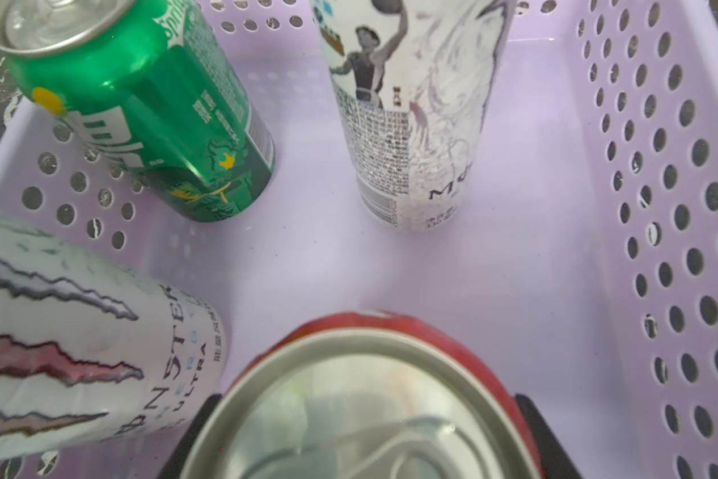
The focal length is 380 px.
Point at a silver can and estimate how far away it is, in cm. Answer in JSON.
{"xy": [369, 430], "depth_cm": 6.5}
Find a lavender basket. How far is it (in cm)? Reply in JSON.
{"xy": [619, 269], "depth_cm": 16.6}
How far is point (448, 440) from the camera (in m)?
0.063
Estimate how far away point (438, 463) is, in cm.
6.2
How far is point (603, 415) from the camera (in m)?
0.153
